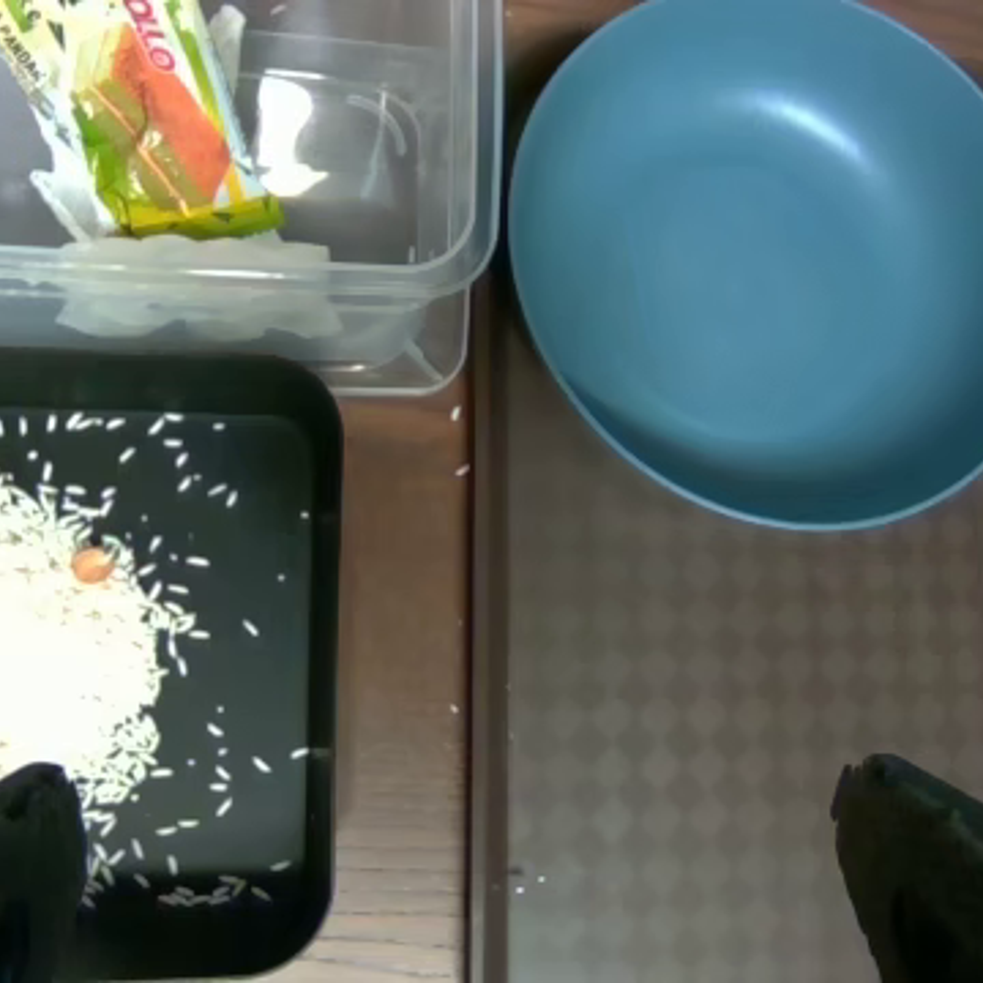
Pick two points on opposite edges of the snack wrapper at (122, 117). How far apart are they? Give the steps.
Actual span ≈ 5.6 cm
Edges: (51, 147), (223, 76)
Span in the image = √((223 − 51)² + (147 − 76)²) = 186 px
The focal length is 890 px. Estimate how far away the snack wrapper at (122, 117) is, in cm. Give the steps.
Depth = focal length × actual span ÷ span in the image = 890 × 5.6 ÷ 186 = 26.8 cm
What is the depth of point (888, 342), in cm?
35.0
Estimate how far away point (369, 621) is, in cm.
31.4
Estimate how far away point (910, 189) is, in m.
0.347
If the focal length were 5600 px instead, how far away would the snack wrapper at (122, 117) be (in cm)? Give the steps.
Depth = focal length × actual span ÷ span in the image = 5600 × 5.6 ÷ 186 = 168.6 cm
